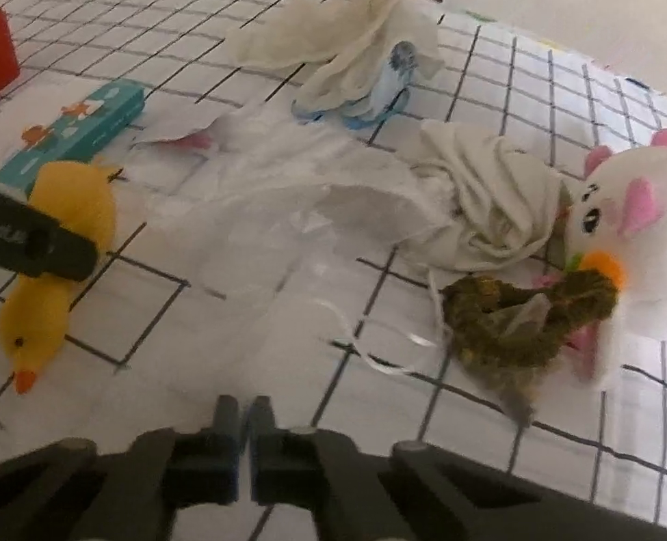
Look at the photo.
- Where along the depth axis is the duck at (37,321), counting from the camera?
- 169 mm
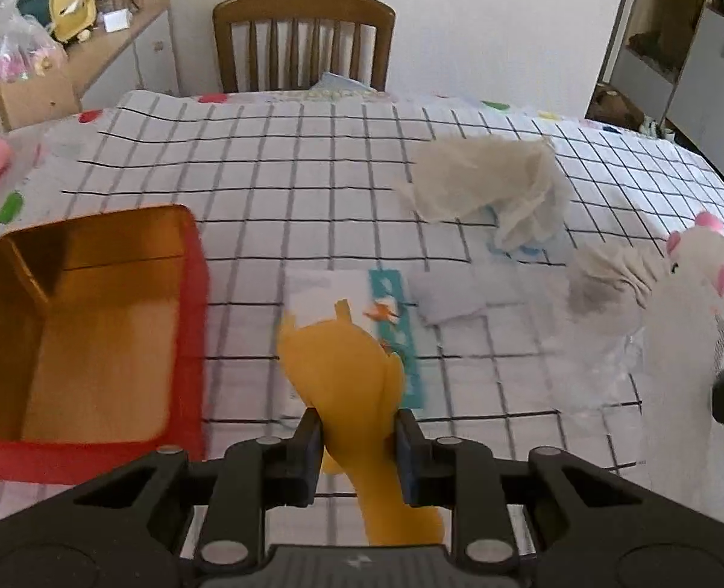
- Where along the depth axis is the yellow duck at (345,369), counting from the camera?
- 149 mm
